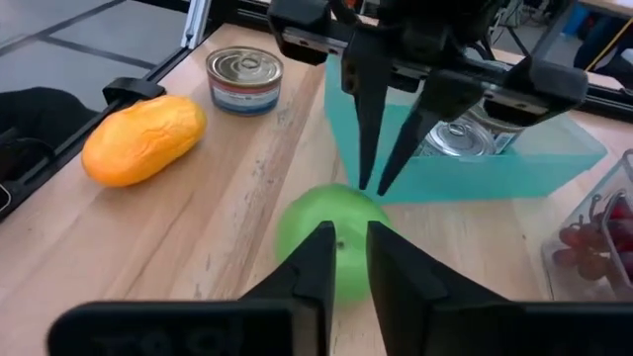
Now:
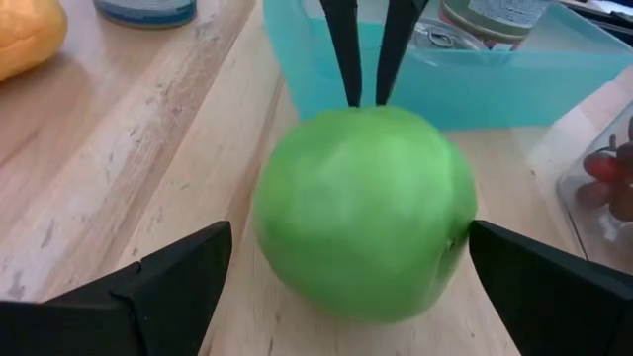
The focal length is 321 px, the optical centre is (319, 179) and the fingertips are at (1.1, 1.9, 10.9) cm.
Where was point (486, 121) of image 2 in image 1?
[489, 194]
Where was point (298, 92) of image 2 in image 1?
[351, 172]
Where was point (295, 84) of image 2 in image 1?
[348, 164]
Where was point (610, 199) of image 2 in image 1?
[578, 262]
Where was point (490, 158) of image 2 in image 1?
[490, 224]
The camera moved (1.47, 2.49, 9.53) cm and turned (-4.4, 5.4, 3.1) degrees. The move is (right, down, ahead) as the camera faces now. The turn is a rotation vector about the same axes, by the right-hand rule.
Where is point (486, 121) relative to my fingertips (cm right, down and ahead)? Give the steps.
Same point in image 1: (489, 194)
Lens distortion: small
Corrected for the turn = (489, 194) rotated by (4.4, -5.4, -3.1) degrees = (452, 161)
Disparity in y = 161 − 121 = 40 px
Pixels from centre = 161 − 179 = -18 px
Depth = (focal length × move down − pixels from centre × move ahead) ÷ disparity = (321 × 2.49 − (-18) × 9.53) ÷ 40 = (799.29 − (-171.54)) ÷ 40 = 970.83 ÷ 40 = 24.3 cm
Right of the camera ≈ 12.8 cm
Down from the camera ≈ -4.5 cm
Offset = (right, down, depth) − fingertips = (12.8, -4.5, 24.3) − (1.1, 1.9, 10.9) = (11.7, -6.4, 13.4) cm
Between the fingers? no
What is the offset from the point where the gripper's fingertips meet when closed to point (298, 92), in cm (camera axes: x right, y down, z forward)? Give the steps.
Same point in image 1: (351, 172)
Lens distortion: small
Corrected for the turn = (351, 172) rotated by (4.4, -5.4, -3.1) degrees = (320, 146)
Disparity in y = 146 − 92 = 54 px
Pixels from centre = 146 − 179 = -33 px
Depth = (focal length × move down − pixels from centre × move ahead) ÷ disparity = (321 × 2.49 − (-33) × 9.53) ÷ 54 = (799.29 − (-314.49)) ÷ 54 = 1113.78 ÷ 54 = 20.6 cm
Right of the camera = (x − centre x) × depth ÷ focal length = (298 − 319) × 20.6 ÷ 321 = -1.3 cm
Down from the camera = (y − centre y) × depth ÷ focal length = (92 − 179) × 20.6 ÷ 321 = -5.6 cm
Offset = (right, down, depth) − fingertips = (-1.3, -5.6, 20.6) − (1.1, 1.9, 10.9) = (-2.4, -7.5, 9.7) cm
Between the fingers? no
